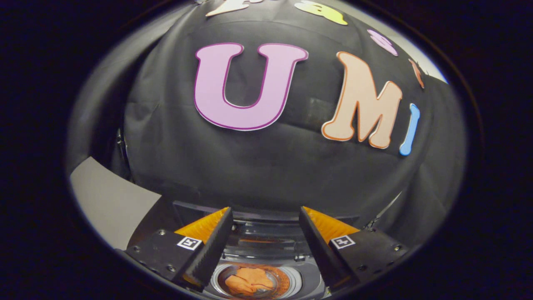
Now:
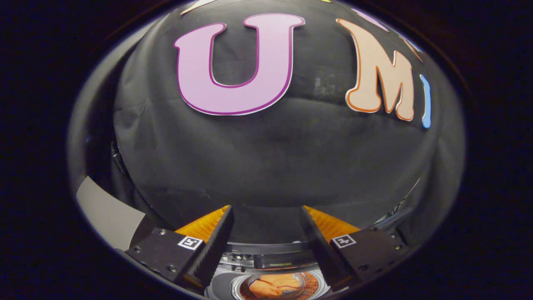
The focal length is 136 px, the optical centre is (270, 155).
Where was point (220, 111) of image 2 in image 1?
[225, 124]
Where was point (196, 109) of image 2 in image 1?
[205, 118]
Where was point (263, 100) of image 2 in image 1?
[260, 122]
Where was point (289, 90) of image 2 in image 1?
[280, 117]
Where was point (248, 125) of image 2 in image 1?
[245, 139]
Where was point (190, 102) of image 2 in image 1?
[201, 111]
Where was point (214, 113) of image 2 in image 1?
[220, 125]
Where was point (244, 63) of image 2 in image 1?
[251, 88]
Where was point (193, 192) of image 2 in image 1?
[186, 187]
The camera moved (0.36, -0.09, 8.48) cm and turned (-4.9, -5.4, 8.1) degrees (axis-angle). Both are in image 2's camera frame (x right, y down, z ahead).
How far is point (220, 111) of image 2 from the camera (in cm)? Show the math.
Same point in image 1: (225, 124)
Lens distortion: too large to triangulate
Estimated depth ≈ 26.5 cm
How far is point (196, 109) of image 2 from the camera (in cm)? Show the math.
Same point in image 1: (205, 118)
Lens distortion: too large to triangulate
Estimated depth ≈ 27.1 cm
